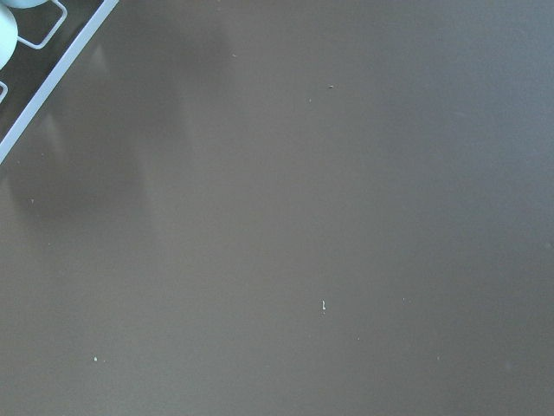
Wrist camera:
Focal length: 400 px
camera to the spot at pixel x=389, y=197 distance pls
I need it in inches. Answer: 14.2 in
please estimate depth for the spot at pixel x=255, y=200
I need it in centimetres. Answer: 36.6 cm
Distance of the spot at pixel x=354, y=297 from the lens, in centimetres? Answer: 36.1 cm
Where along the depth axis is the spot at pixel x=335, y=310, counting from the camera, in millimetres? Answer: 361 mm
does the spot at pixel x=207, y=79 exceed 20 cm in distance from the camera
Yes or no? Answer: yes
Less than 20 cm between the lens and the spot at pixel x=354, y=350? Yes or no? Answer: no
